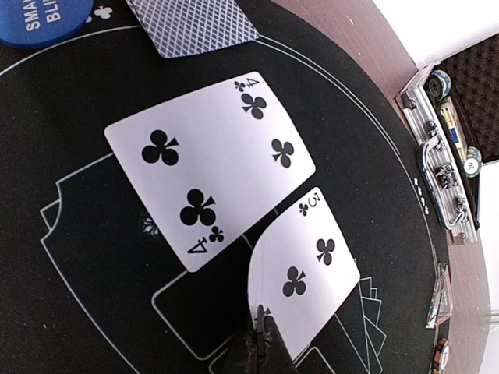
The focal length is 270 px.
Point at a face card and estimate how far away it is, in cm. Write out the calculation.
Position in the image: (210, 157)
Edge pixels: (179, 97), (254, 223)
Size in pixels = sqrt((254 - 179)**2 + (223 - 97)**2) = 147 px
Actual size ~ 6.1 cm
Distance from the camera = focal length * actual size / size in pixels = 270 * 6.1 / 147 = 11.2 cm
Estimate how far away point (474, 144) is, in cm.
33.8
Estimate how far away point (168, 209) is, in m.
0.091
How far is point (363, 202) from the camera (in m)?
0.158
